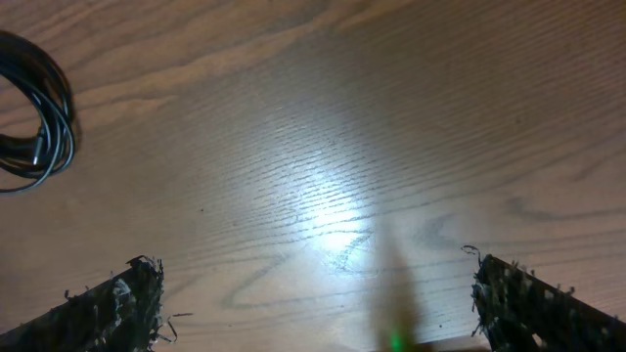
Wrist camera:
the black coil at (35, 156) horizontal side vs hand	Left.
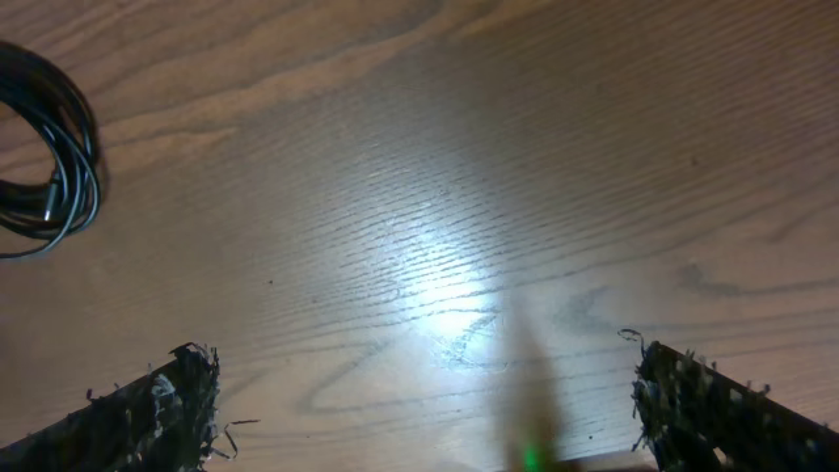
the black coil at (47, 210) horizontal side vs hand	Left.
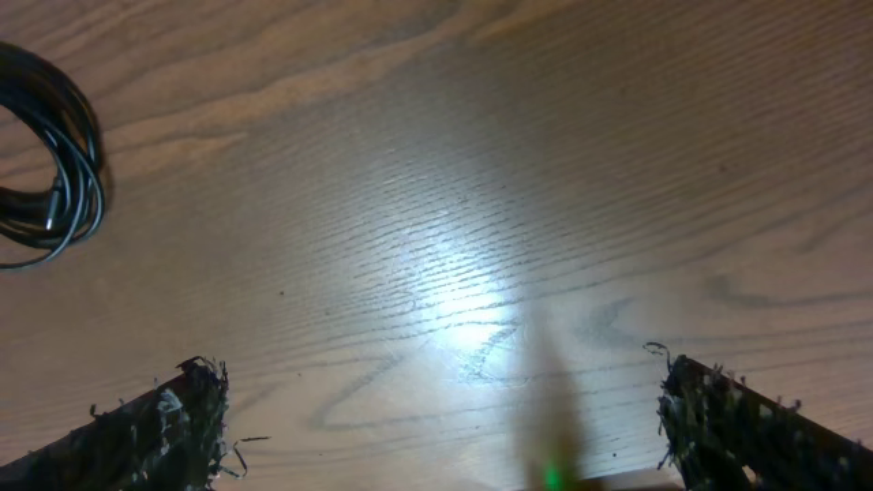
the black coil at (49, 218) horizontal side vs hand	Left.
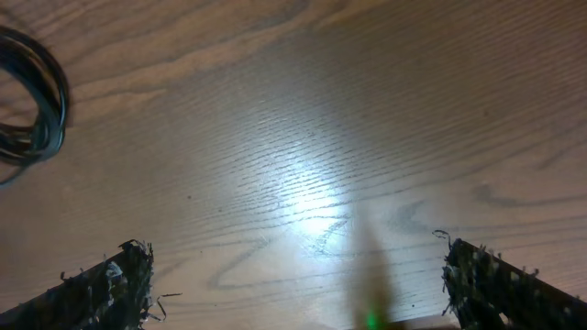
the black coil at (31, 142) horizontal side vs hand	Left.
